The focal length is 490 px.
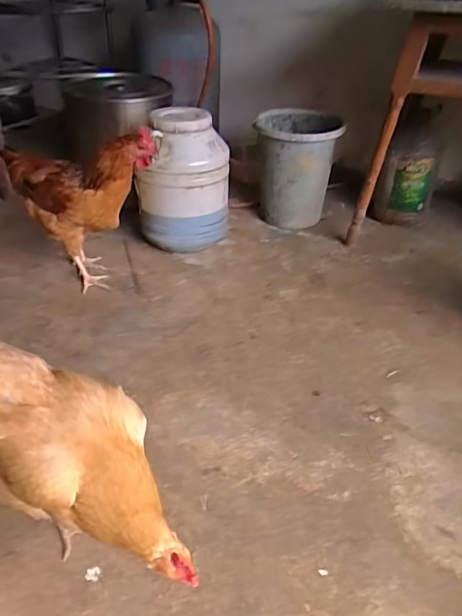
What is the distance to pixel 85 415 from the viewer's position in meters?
0.576

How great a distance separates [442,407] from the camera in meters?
0.924

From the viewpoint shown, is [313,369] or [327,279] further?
[327,279]

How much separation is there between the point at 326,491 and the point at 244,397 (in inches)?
9.37

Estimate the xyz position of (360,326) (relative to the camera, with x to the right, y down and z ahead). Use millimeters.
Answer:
(294, 42, 1121)

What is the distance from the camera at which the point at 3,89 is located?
7.141 ft

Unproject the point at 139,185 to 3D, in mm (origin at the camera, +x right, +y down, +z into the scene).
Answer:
(-235, -315, 1266)

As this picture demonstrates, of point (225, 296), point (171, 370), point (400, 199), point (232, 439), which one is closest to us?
point (232, 439)

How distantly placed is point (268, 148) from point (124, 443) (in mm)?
1039

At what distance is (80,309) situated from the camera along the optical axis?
1.177m

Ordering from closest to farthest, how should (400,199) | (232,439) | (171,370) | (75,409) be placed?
(75,409)
(232,439)
(171,370)
(400,199)

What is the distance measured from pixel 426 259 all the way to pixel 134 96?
0.963 m

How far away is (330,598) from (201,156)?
3.255 feet

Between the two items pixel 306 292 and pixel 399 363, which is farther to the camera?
pixel 306 292

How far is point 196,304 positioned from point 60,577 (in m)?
0.665

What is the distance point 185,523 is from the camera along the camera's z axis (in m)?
0.736

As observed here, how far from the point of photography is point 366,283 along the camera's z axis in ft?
4.191

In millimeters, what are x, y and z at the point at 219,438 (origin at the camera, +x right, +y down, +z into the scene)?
(-20, 230, 866)

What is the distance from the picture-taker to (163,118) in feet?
4.094

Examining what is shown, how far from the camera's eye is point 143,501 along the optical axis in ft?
1.764

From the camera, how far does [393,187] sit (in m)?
1.493

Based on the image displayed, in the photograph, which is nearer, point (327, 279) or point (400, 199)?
point (327, 279)

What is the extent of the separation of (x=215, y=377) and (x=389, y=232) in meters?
0.814
